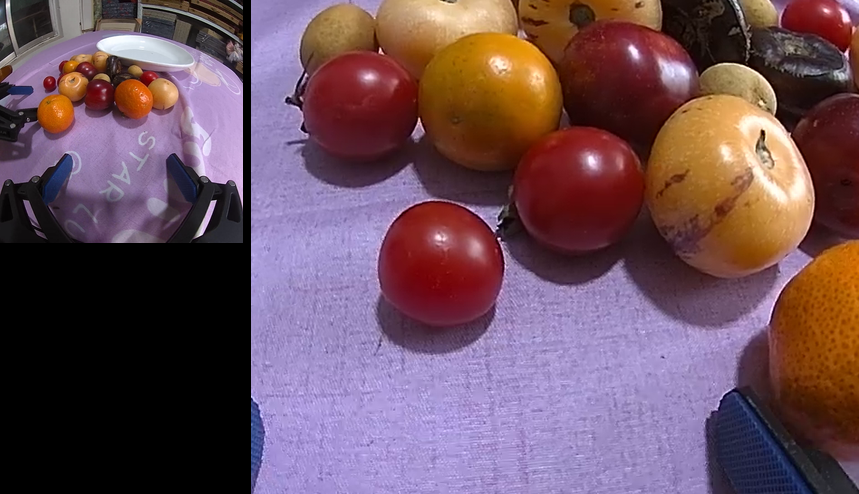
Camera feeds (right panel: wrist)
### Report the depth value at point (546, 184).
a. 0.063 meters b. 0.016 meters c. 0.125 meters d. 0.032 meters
c

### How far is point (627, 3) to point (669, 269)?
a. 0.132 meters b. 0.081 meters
b

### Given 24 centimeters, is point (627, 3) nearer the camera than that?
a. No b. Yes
b

